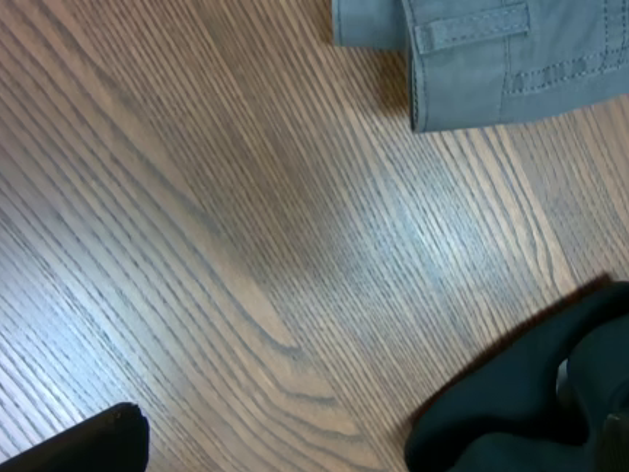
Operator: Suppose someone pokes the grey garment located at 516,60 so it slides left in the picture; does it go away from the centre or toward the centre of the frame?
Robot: Toward the centre.
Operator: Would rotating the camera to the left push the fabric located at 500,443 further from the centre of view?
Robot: Yes.
